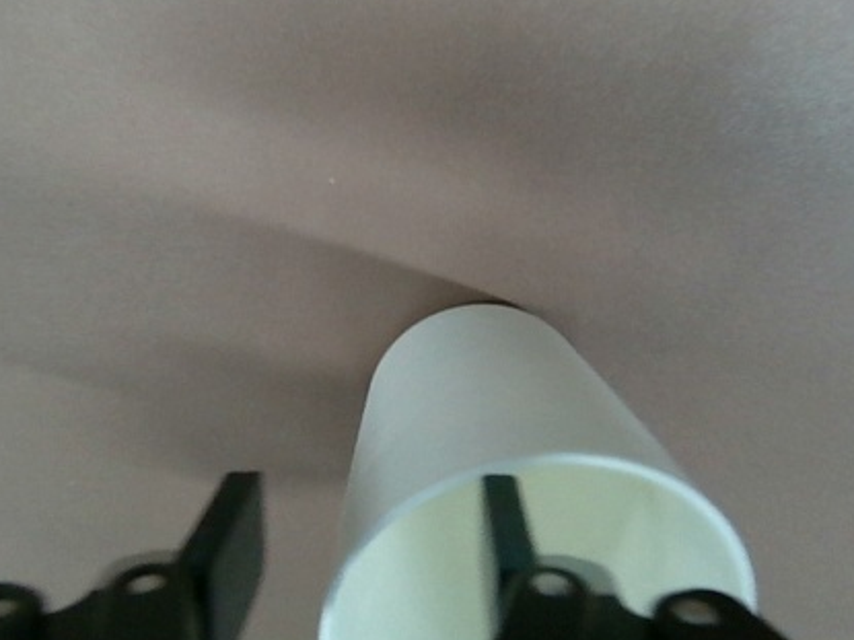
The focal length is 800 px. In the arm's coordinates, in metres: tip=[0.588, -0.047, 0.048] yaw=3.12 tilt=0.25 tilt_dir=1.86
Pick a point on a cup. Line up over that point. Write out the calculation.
Cup: at (472, 400)
Going straight down, the gripper lands at: (368, 545)
Gap right in the picture ≈ 0.021 m
Gap up in the picture ≈ 0.031 m
Picture right, in the arm's axes = (cos(yaw), sin(yaw)) = (cos(3.12), sin(3.12)) = (-1.000, 0.022)
Picture up, in the arm's axes = (-sin(yaw), cos(yaw)) = (-0.022, -1.000)
Move = gap right × picture right + gap up × picture up = 0.021 × (-1.000, 0.022) + 0.031 × (-0.022, -1.000) = (-0.022, -0.031) m
Goal = tip + move = (0.588, -0.047) + (-0.022, -0.031) = (0.566, -0.078) m
Length of the move = √((-0.022)² + (-0.031)²) = 0.038 m
Lined up to begin with (within 0.02 m)? 0.038 ≥ 0.02, so no
